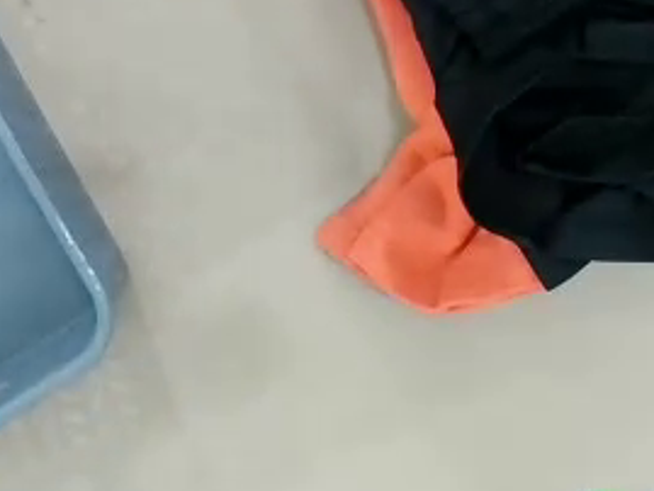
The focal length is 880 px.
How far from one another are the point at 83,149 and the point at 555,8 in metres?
0.25

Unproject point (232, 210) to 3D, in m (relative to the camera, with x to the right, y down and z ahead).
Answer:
(-0.050, -0.018, 0.458)

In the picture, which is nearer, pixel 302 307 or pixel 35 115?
pixel 35 115

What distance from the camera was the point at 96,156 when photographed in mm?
449

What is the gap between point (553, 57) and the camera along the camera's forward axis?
0.38 m

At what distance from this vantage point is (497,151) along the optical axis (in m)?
0.38

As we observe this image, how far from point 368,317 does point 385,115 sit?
108mm

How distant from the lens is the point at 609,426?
488mm

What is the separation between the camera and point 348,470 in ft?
1.57

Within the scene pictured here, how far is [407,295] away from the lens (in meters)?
0.44

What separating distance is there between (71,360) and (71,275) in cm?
12.3

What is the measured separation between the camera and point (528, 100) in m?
0.38

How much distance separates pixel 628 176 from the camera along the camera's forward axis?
376 mm

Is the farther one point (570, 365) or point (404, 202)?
point (570, 365)

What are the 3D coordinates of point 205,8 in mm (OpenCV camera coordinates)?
(-64, -124, 446)

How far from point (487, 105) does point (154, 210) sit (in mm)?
185

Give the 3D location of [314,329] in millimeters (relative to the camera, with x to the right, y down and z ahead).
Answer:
(-7, 45, 468)

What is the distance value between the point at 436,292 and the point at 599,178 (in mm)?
105

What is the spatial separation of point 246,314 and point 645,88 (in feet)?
0.76

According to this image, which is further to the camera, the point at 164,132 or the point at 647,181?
the point at 164,132

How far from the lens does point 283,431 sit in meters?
0.47

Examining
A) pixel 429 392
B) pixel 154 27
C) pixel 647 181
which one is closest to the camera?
pixel 647 181

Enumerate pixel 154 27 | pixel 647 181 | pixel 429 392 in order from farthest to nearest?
pixel 429 392 > pixel 154 27 > pixel 647 181
